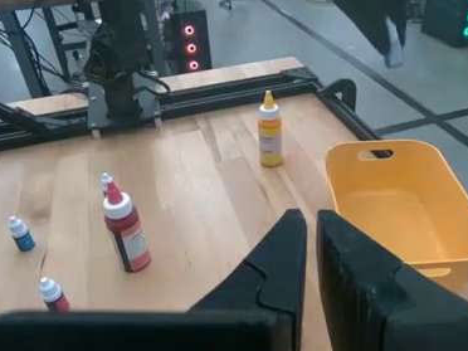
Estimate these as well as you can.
1. What does the taller red bottle located at x=122, y=222 measure across (cm)? No need to be exact.
around 3cm
2. Could you figure out which of the taller red bottle located at x=122, y=222 and the small bottle located at x=271, y=154 is farther away?
the small bottle
